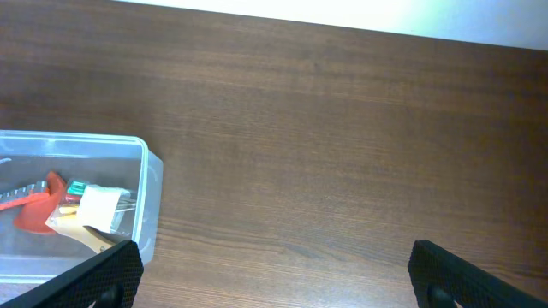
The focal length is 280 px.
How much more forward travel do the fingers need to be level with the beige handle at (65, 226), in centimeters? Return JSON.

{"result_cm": 25.5}

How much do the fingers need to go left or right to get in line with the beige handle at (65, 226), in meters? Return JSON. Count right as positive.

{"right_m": -0.309}

